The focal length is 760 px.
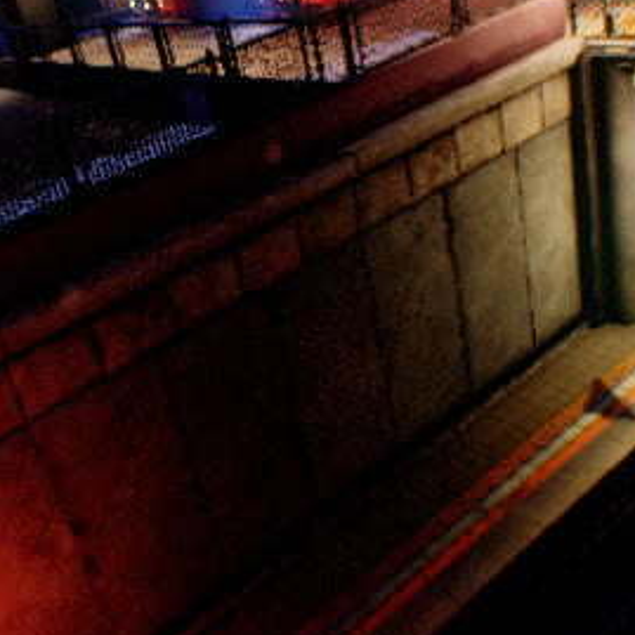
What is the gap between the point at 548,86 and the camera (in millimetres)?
14744

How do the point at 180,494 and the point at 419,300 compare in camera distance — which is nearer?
the point at 180,494

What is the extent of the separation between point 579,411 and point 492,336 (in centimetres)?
201

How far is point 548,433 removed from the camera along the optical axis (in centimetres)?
1530

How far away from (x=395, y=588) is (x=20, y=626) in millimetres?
5734

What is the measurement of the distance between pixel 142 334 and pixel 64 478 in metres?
2.24

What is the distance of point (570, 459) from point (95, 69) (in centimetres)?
1310

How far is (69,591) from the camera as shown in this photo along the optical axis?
11002 mm

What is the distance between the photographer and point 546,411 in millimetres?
15806

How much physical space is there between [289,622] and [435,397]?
4.98m

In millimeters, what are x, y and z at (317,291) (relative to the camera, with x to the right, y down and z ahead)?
(-90, -485, 12437)

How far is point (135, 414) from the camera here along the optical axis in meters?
10.8

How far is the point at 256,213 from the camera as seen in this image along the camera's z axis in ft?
35.7

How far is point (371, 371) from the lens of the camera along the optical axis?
1389cm

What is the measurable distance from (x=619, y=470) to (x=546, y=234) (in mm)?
4576

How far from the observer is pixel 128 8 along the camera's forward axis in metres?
40.0

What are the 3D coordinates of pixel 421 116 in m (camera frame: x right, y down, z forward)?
(1.63, -3.37, 12.61)

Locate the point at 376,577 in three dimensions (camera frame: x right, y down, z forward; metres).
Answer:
(0.78, 4.03, 13.11)

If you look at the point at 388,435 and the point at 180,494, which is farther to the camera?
the point at 388,435

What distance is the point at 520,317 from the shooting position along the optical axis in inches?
646
